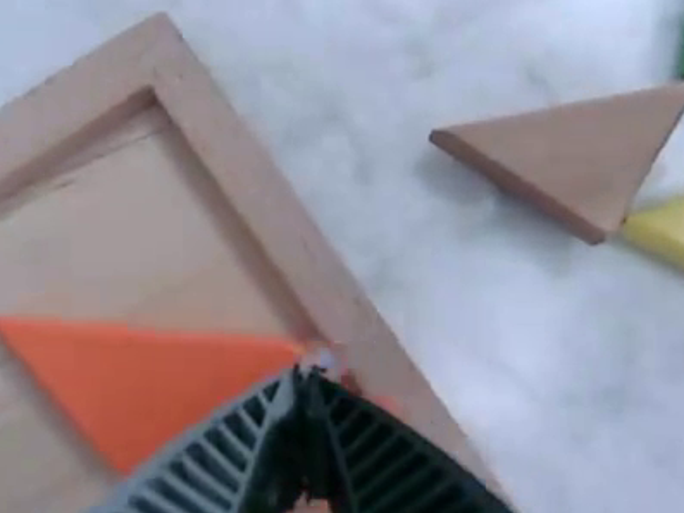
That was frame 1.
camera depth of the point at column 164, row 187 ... 131 mm
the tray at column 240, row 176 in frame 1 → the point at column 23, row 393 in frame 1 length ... 50 mm
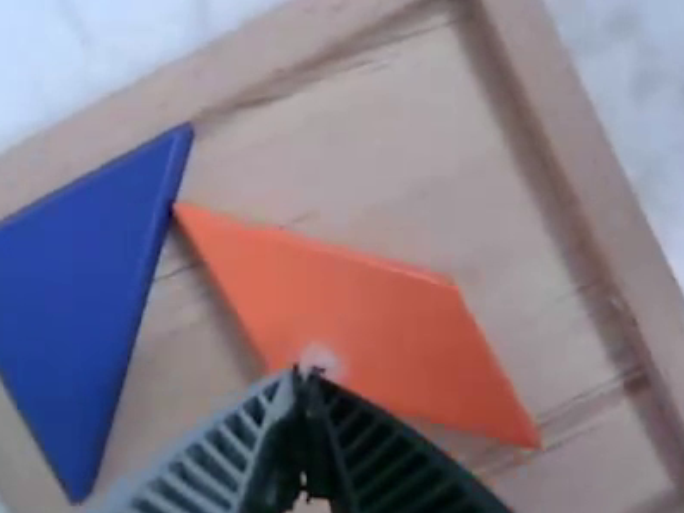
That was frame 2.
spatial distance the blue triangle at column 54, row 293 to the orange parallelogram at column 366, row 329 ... 53 mm
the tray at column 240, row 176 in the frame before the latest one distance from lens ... 127 mm
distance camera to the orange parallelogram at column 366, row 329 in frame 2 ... 134 mm
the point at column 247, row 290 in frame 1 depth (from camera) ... 131 mm
